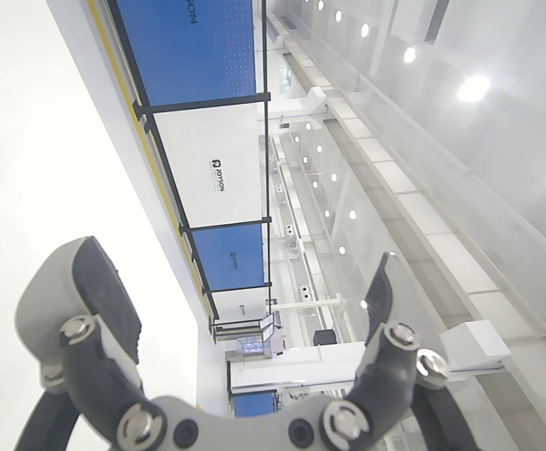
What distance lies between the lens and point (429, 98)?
186.78 inches

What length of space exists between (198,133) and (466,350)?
3783 mm

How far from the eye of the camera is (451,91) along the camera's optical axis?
4.366 meters

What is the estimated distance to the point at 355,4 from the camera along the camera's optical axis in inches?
241.91

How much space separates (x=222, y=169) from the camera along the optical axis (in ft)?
8.416

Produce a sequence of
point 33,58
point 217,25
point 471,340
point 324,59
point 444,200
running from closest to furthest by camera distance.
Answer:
point 33,58, point 217,25, point 471,340, point 444,200, point 324,59

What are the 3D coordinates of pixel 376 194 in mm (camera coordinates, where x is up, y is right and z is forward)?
(587, 1964, 5567)

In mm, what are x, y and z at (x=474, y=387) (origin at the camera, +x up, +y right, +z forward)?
(-2107, 2607, 3734)

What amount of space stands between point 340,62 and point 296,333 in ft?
20.643

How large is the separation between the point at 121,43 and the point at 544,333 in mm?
5202

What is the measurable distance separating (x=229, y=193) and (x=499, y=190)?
3537mm

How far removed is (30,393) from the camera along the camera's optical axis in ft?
0.722

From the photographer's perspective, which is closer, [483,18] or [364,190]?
[483,18]

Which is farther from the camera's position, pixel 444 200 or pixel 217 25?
pixel 444 200

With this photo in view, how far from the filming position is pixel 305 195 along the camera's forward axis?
7.397m

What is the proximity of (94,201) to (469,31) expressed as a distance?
5280 millimetres

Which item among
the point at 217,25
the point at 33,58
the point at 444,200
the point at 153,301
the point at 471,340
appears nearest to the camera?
the point at 33,58

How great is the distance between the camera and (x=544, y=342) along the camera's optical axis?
11.218 feet

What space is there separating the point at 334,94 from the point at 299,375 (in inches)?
239.38

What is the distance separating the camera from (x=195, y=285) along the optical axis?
11.318ft

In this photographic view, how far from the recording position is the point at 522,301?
364.9cm

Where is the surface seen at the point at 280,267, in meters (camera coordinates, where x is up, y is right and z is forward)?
(-0.983, 0.152, 6.334)

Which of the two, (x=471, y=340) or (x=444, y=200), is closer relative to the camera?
(x=471, y=340)
